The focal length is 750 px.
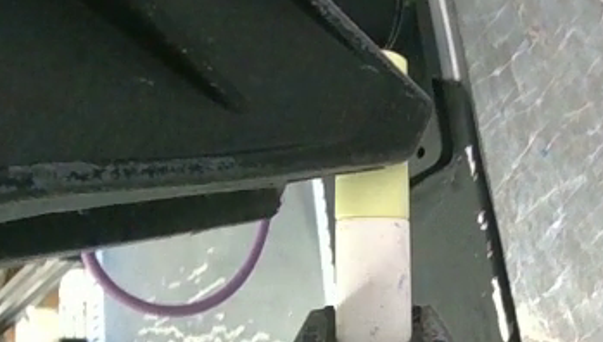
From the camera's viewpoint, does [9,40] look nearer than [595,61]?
Yes

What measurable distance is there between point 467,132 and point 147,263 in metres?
0.368

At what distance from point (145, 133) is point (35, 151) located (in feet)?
0.046

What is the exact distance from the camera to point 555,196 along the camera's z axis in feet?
1.060

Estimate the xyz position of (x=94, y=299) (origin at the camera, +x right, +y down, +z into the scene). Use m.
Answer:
(-0.197, 0.126, 0.738)

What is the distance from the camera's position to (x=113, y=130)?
9.9 cm

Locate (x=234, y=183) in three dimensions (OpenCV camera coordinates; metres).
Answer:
(-0.009, 0.002, 0.106)

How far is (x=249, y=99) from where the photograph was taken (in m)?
0.110

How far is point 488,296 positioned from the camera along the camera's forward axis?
343 mm

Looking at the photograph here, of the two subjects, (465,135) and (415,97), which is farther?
(465,135)

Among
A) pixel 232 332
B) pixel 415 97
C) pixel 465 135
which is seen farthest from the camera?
pixel 232 332

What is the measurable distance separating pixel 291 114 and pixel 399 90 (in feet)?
0.072

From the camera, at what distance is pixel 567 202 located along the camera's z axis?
317 mm

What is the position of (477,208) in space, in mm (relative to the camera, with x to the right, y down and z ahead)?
(87, 18, 359)

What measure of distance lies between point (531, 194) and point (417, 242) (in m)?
0.075

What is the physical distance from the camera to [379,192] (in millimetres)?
127

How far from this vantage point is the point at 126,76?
0.102 m

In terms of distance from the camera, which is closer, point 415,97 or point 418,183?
point 415,97

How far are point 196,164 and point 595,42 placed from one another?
265 millimetres

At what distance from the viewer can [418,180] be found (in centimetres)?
39.2

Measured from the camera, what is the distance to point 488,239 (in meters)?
0.350

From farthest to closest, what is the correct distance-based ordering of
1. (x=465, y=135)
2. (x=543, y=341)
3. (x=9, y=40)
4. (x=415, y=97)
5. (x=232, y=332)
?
(x=232, y=332), (x=465, y=135), (x=543, y=341), (x=415, y=97), (x=9, y=40)
